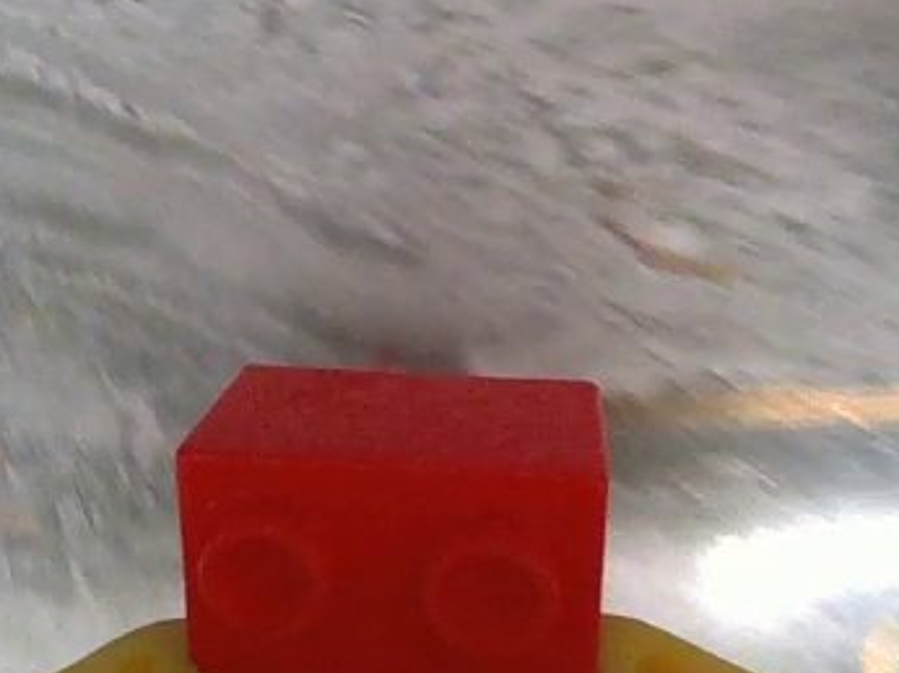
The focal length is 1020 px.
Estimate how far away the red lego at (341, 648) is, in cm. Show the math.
Physical size: about 3.0 cm
Edges: (190, 648), (596, 648)
Apparent size = 596 - 190 = 406 px
Distance from the camera = focal length * physical size / apparent size = 1020 * 3.0 / 406 = 7.5 cm
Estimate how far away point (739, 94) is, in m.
0.095
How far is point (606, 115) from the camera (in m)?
0.098
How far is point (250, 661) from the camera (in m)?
0.076
